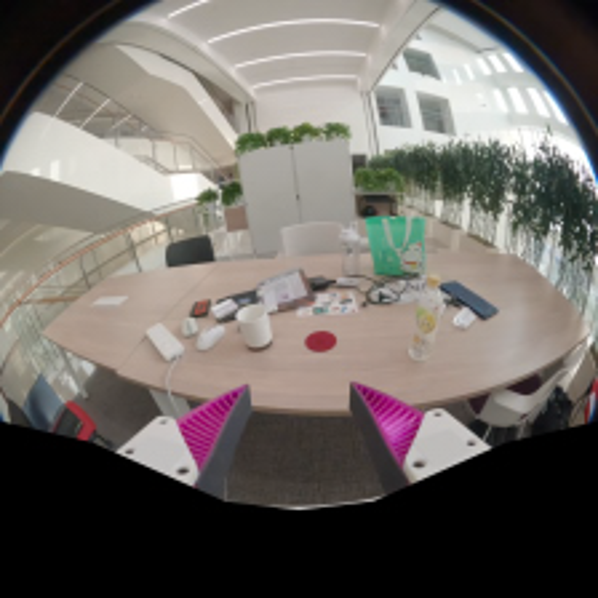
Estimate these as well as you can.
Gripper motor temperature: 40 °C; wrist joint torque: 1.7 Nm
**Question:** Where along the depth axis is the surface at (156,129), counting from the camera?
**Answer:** About 347.2 centimetres.

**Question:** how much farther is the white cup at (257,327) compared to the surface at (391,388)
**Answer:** About 13.2 centimetres.

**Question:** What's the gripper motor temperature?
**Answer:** The gripper motor temperature is 40 °C.

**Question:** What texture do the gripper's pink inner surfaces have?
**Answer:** Parallel ridges

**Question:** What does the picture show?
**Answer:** A gripper with pink ridged fingers faces a wooden table cluttered with a mug, a bottle, a green bag and cables, in a bright modern building with plants.

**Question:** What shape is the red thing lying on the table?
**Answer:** It looks like a flat, round disc.

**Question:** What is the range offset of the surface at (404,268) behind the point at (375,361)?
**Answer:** About 37.6 centimetres.

